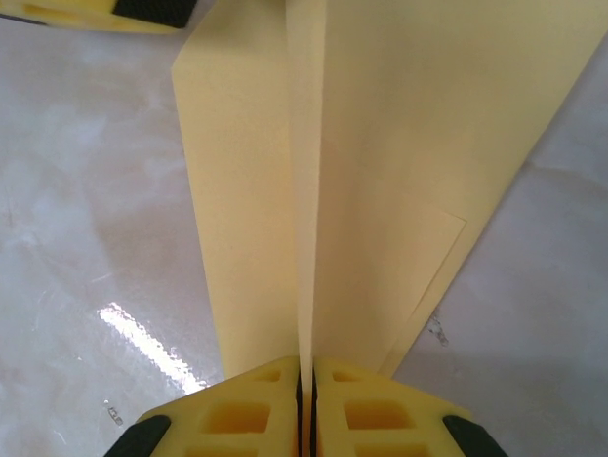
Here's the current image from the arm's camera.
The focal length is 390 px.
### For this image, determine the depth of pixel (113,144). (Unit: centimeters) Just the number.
11.2

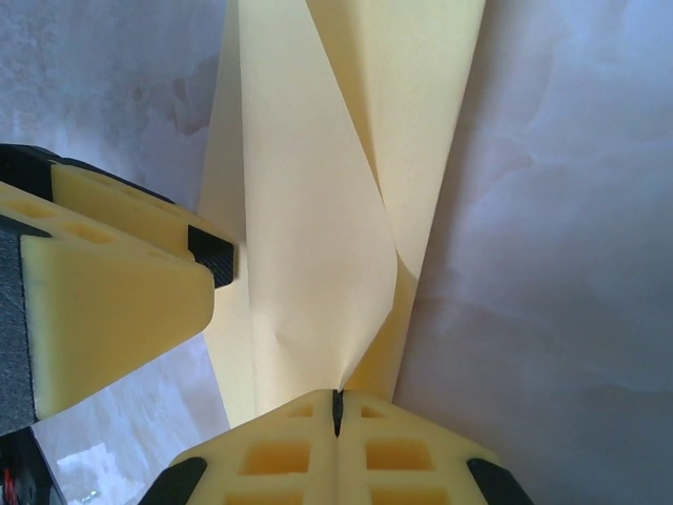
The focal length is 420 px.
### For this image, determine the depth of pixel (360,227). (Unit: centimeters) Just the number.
9.7

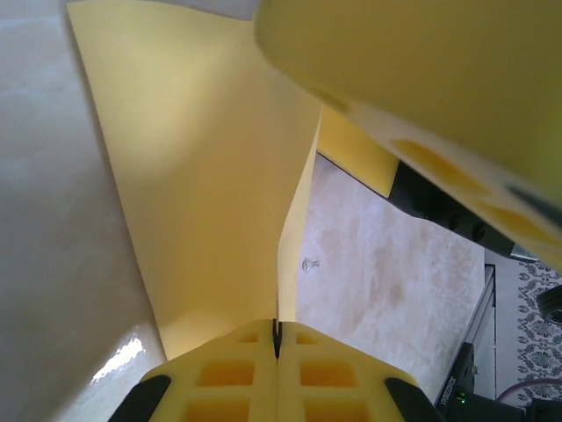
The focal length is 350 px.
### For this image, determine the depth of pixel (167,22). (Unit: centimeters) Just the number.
10.0

